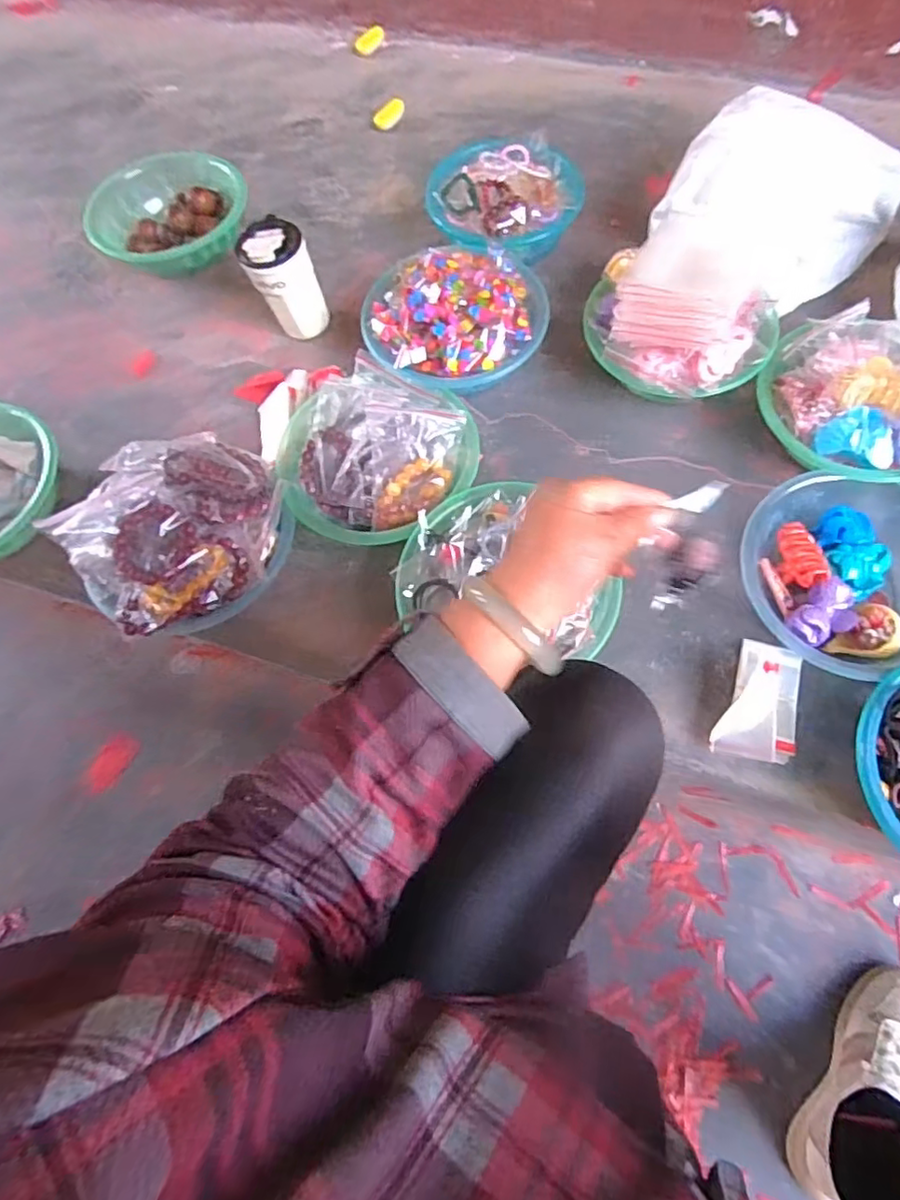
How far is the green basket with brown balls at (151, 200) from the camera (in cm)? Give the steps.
Endpoints: (82, 214), (245, 214)
Actual span ≈ 25.5 cm
Span in pixels = 245 - 82 = 163 px
Focal length ≈ 600 px
Depth = focal length · actual span / span in pixels = 600 · 25.5 / 163 = 93.9 cm
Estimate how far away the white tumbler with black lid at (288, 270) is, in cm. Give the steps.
Endpoints: (256, 220), (315, 338)
Actual span ≈ 18.2 cm
Span in pixels = √((315 - 256)² + (338 - 220)²) = 132 px
Depth = focal length · actual span / span in pixels = 600 · 18.2 / 132 = 82.7 cm
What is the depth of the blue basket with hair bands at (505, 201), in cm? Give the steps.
Endpoints: (425, 201), (584, 201)
Actual span ≈ 23.9 cm
Span in pixels = 584 - 425 = 159 px
Depth = focal length · actual span / span in pixels = 600 · 23.9 / 159 = 90.2 cm
